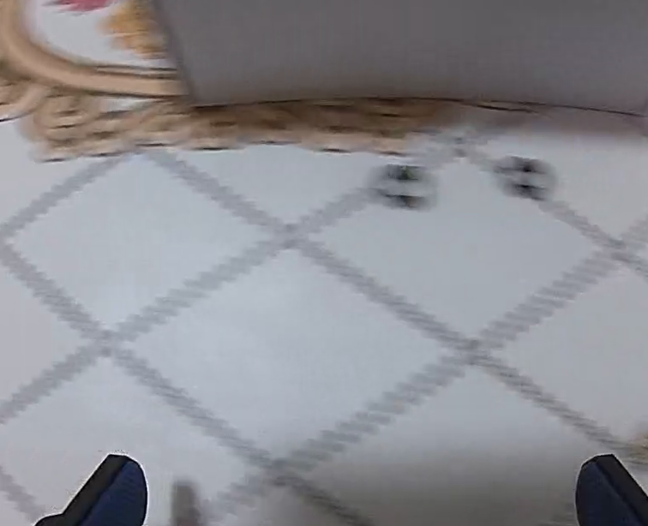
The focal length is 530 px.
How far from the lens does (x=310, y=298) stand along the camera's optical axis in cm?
15.0

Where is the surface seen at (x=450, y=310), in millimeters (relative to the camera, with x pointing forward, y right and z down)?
(148, 36, 14)

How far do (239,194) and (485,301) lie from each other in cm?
8.2

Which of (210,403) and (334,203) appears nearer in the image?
(210,403)

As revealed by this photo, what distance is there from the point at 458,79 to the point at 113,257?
0.410 ft

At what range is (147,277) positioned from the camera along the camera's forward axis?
0.501ft

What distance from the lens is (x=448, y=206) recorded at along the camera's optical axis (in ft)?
0.523

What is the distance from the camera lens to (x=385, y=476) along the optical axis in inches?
5.22

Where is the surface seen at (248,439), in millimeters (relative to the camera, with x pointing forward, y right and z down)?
(136, -21, 48)

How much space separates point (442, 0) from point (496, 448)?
12.6cm

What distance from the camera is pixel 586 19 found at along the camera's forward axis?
132 millimetres

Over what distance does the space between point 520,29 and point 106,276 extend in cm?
14.7

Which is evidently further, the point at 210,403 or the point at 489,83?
the point at 489,83

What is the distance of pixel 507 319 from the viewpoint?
14.7cm

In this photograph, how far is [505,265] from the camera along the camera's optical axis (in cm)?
15.3

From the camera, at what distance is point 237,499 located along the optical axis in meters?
0.131

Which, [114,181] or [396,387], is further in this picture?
[114,181]

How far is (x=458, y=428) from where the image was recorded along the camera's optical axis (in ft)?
0.448

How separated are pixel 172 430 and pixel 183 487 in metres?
0.016

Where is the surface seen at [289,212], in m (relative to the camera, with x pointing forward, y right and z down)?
(0.159, -0.011, -0.016)

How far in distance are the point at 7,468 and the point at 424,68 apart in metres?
0.183
